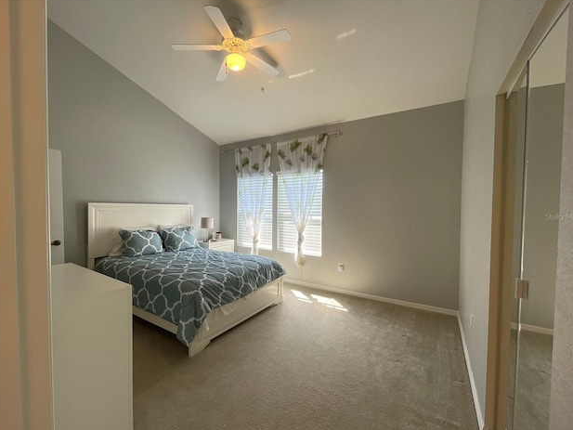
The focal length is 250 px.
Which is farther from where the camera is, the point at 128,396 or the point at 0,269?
the point at 128,396

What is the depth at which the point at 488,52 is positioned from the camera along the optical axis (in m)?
1.66

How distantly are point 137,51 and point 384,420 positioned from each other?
14.3ft

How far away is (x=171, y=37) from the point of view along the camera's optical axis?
109 inches

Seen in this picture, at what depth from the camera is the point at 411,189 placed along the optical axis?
3.29 meters

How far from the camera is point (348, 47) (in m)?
2.51

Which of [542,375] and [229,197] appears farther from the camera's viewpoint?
[229,197]

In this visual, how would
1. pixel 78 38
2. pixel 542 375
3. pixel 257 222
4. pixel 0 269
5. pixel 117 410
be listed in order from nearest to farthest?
1. pixel 0 269
2. pixel 542 375
3. pixel 117 410
4. pixel 78 38
5. pixel 257 222

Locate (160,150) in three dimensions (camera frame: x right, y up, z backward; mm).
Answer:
(-2047, 1036, -4070)

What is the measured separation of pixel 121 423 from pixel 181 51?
11.1 ft

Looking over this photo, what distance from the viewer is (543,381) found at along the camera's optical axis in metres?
0.90

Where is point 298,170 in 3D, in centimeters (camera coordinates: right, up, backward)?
(19, 72, -409)

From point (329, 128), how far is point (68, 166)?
3.53m

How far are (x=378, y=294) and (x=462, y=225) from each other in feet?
4.52

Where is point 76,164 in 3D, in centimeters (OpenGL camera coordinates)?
(-267, 64, -318)

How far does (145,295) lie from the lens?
2.43 m

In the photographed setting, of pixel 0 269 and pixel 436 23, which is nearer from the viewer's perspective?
pixel 0 269

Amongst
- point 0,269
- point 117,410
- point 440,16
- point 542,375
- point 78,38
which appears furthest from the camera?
point 78,38

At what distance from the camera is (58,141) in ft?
9.90

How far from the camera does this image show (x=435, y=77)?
8.95 feet

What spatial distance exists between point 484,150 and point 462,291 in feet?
5.57

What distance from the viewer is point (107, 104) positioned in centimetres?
344

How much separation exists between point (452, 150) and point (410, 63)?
45.7 inches
